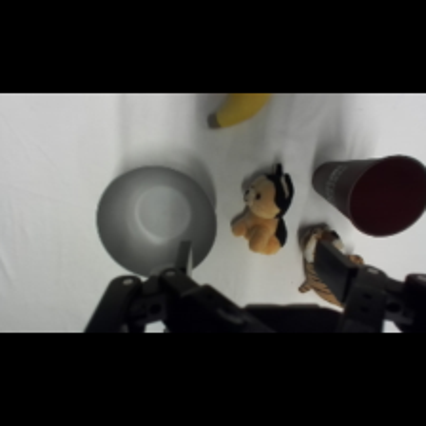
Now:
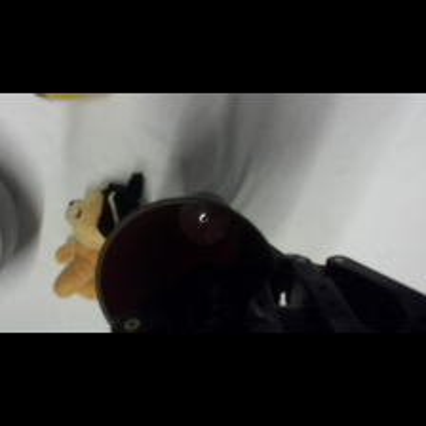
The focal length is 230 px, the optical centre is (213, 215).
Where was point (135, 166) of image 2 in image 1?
[274, 159]
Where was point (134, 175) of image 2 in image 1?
[277, 165]
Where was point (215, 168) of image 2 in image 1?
[330, 148]
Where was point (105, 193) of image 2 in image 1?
[273, 178]
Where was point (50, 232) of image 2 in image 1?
[220, 218]
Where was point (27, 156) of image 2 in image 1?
[205, 169]
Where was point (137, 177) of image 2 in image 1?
[279, 167]
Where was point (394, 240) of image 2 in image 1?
out of view
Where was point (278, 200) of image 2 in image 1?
hidden
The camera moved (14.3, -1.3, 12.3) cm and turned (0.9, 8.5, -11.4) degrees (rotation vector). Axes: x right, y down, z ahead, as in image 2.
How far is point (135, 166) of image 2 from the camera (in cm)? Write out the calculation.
In image 1: (274, 159)
Lens distortion: small
Corrected for the turn = (274, 159) rotated by (-0.9, -8.5, 11.4) degrees = (248, 174)
Parallax in x = 248 - 135 = 113 px
Pixels from centre = 248 - 213 = 35 px
Depth = (focal length × move right - pixels from centre × move ahead) / parallax = (230 × 14.3 - 35 × 12.3) / 113 = (3289 - 430.5) / 113 = 2858.5 / 113 = 25.3 cm
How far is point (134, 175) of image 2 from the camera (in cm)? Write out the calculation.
In image 1: (277, 165)
Lens distortion: small
Corrected for the turn = (277, 165) rotated by (-0.9, -8.5, 11.4) degrees = (249, 180)
Parallax in x = 249 - 134 = 115 px
Pixels from centre = 249 - 213 = 36 px
Depth = (focal length × move right - pixels from centre × move ahead) / parallax = (230 × 14.3 - 36 × 12.3) / 115 = (3289 - 442.8) / 115 = 2846.2 / 115 = 24.7 cm
